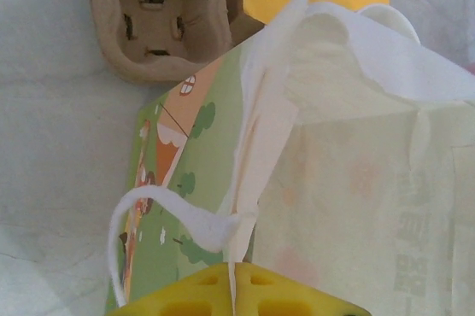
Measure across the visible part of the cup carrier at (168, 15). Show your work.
True span ≈ 10.4 cm
Edges: (93, 15), (226, 15)
Apparent span = 226 − 93 = 133 px
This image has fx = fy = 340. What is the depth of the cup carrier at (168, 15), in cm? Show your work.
Depth = focal length × true span / apparent span = 340 × 10.4 / 133 = 26.6 cm
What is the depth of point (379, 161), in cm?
21.4
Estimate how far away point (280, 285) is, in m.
0.07
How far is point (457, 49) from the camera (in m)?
0.53
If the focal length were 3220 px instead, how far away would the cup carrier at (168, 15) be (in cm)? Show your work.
Depth = focal length × true span / apparent span = 3220 × 10.4 / 133 = 251.8 cm
